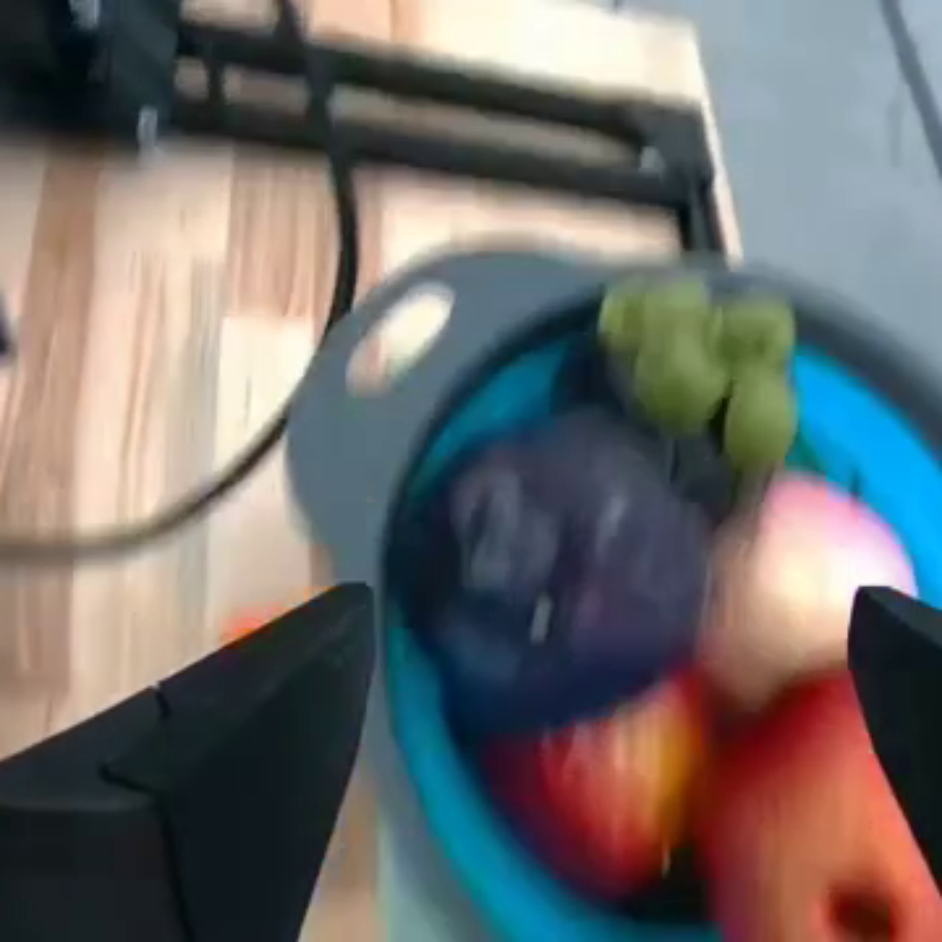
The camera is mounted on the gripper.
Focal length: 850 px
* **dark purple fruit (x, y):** column 550, row 566
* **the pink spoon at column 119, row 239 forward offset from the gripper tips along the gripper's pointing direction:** not in the image
